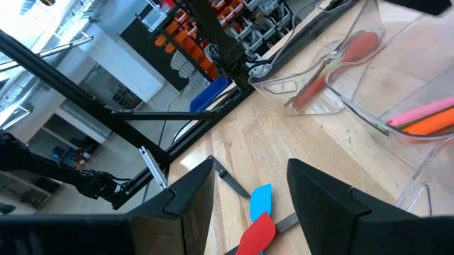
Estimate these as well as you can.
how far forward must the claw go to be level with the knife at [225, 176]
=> ~315 mm
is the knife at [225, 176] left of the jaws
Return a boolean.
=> true
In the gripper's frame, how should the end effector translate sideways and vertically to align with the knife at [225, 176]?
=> left by 16 mm, down by 206 mm
